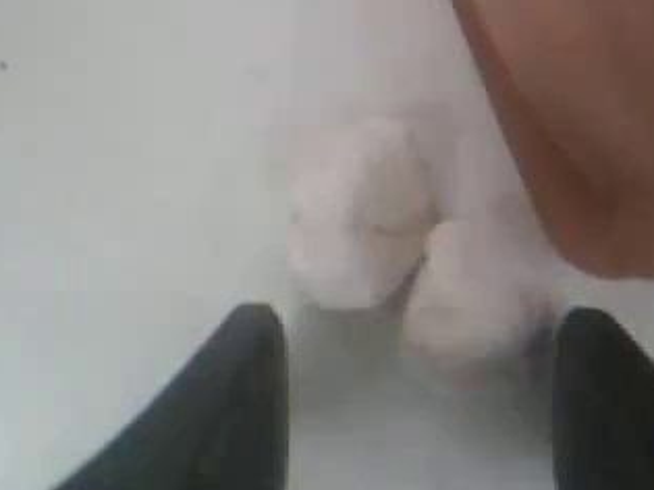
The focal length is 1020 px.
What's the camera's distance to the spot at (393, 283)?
12.9 cm.
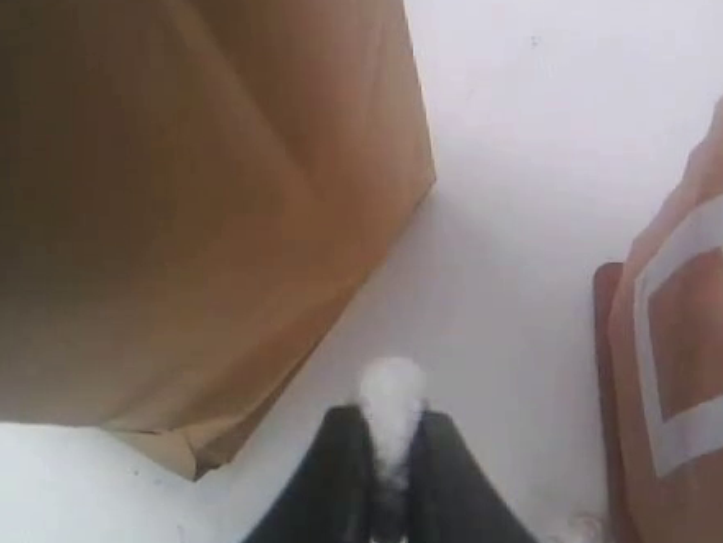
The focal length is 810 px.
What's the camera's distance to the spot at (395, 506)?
10.7 cm.
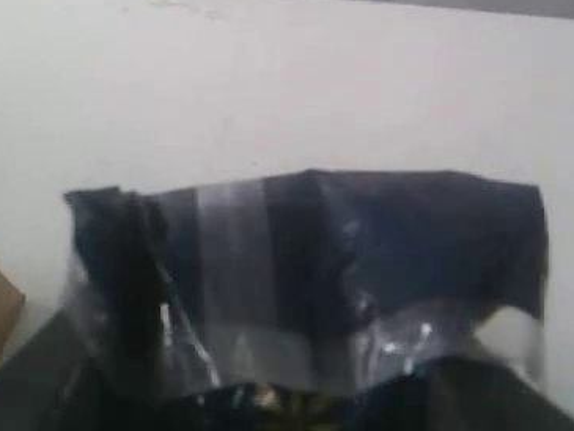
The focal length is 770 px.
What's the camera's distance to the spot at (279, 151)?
55.0 cm.
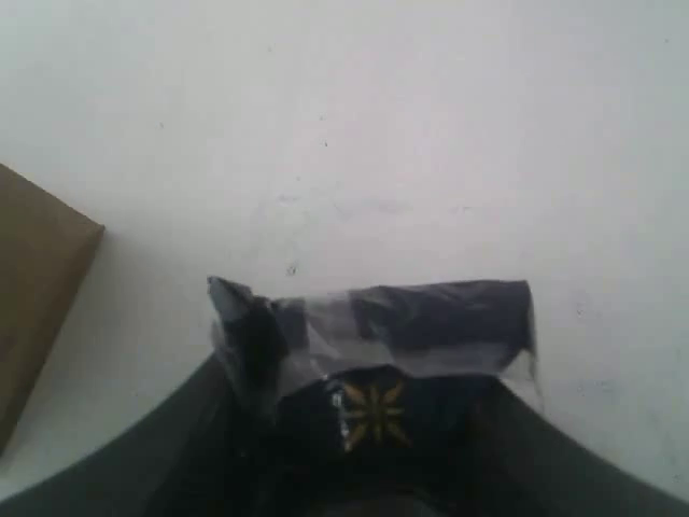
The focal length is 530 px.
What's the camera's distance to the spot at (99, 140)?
38.0 cm.
